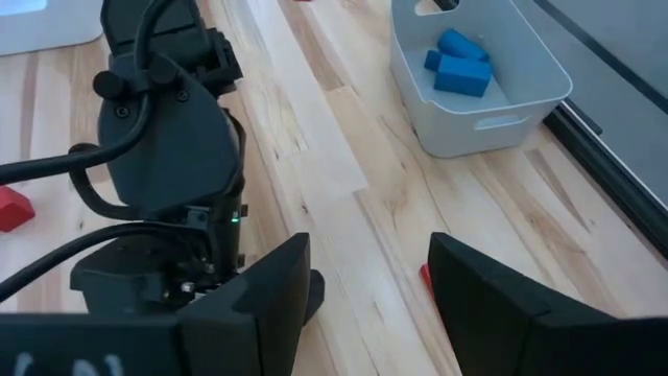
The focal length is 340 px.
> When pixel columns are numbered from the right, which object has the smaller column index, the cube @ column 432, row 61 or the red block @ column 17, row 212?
The cube.
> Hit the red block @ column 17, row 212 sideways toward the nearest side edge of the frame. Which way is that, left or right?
Left.
